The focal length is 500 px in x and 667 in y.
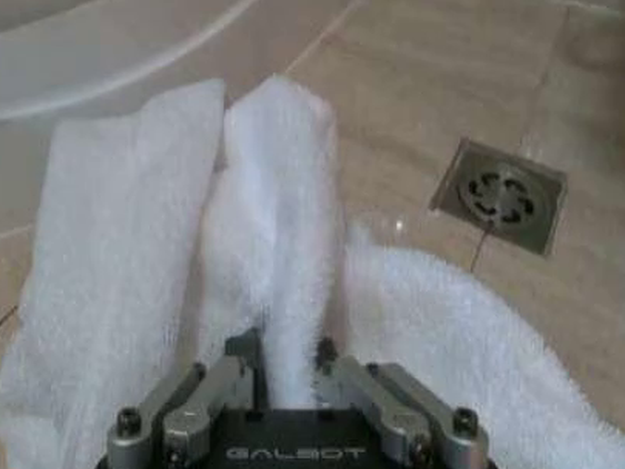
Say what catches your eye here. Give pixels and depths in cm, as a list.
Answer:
- towel [125, 212]: 20.2 cm

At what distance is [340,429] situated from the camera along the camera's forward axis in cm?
13.7

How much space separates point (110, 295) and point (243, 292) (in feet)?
0.165

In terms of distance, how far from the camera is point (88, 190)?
0.691 feet

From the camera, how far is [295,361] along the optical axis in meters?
0.171

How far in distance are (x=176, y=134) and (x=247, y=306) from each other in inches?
2.91

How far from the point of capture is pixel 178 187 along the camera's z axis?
205mm

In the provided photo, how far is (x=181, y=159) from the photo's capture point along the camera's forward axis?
21.3 cm

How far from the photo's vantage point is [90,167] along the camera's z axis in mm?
217

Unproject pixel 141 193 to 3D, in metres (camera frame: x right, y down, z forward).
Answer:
(-0.073, -0.013, 0.206)

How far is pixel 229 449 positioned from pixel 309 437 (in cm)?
2.1

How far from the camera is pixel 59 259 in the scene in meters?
0.196

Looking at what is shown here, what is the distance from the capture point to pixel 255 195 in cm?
21.1

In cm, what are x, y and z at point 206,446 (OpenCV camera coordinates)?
(-2.6, 3.9, 12.2)

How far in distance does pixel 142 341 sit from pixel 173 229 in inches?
1.44
